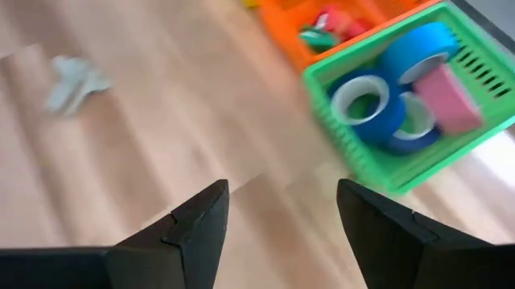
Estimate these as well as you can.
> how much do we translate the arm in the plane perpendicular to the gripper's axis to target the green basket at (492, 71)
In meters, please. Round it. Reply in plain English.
It needs 0.18m right and 0.04m up.
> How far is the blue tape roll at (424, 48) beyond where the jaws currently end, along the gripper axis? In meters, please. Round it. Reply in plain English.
That'd be 0.12m.
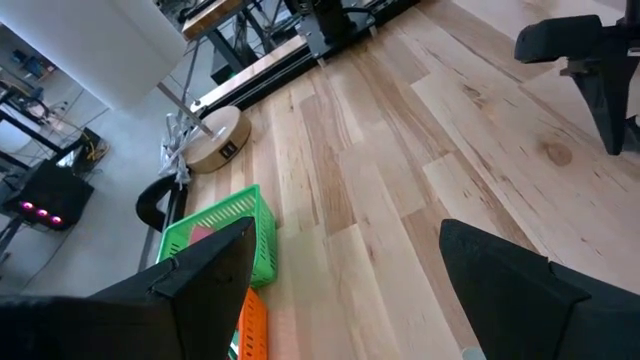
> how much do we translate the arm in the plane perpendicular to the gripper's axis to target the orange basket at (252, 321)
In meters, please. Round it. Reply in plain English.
It needs 0.08m left and 0.17m down.
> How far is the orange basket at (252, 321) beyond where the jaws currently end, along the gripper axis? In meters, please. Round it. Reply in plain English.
That'd be 0.15m.
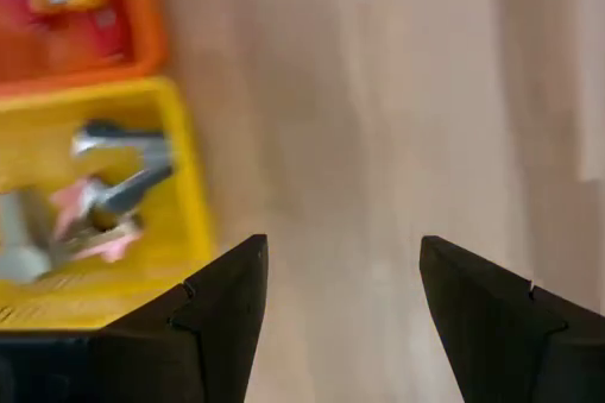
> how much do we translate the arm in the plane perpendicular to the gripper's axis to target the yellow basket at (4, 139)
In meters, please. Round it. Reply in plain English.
It needs 0.18m left and 0.01m up.
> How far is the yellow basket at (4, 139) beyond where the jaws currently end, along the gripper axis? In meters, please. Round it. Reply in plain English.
That'd be 0.11m.
